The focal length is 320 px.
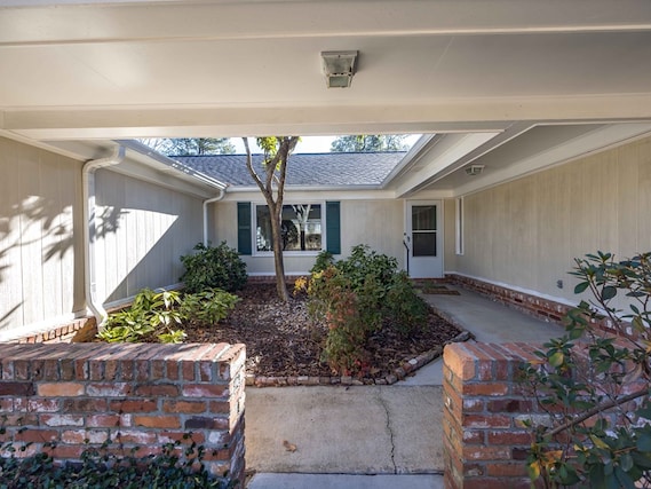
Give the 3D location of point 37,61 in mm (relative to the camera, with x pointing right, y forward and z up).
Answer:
(-2124, 2382, 1349)

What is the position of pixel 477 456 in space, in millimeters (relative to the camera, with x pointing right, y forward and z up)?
(764, 1589, -1061)

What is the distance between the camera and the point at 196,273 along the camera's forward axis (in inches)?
278

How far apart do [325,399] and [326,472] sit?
0.95 metres

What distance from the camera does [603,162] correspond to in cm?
430

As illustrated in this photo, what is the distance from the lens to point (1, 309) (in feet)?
10.9

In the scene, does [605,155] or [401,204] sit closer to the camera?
[605,155]

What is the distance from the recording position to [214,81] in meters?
2.75

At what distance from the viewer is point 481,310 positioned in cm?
595

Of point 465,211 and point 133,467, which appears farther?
point 465,211

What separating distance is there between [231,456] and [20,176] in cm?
393

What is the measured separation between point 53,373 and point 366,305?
2903mm

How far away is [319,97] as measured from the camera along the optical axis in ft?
10.1

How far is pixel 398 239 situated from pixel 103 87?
25.2 feet

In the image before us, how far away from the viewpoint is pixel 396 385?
10.8 ft

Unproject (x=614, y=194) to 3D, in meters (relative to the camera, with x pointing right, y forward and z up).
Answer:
(3.77, 4.10, 0.65)

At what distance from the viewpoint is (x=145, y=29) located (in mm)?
1918

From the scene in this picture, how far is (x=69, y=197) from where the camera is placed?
428 centimetres

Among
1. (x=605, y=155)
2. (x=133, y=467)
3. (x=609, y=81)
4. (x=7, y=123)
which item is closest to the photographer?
(x=133, y=467)

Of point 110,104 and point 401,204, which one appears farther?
point 401,204

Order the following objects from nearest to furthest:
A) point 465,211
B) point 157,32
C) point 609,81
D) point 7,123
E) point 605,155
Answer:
point 157,32 → point 609,81 → point 7,123 → point 605,155 → point 465,211

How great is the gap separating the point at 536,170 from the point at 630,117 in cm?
248

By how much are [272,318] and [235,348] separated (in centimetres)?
385
